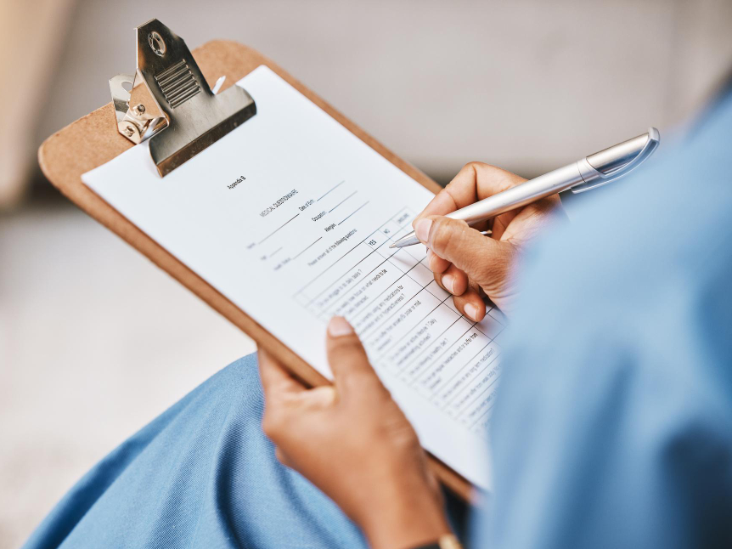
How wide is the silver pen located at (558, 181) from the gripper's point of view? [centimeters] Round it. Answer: 1 cm.
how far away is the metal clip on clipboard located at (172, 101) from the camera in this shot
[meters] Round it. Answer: 0.44 m.
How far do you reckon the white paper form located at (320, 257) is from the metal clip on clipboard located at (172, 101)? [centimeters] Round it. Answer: 11 cm.
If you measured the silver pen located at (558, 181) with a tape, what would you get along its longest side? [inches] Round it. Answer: 6 in.
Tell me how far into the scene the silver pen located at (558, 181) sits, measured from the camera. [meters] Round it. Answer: 0.45 m.
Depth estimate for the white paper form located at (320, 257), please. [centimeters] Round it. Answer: 44 cm.
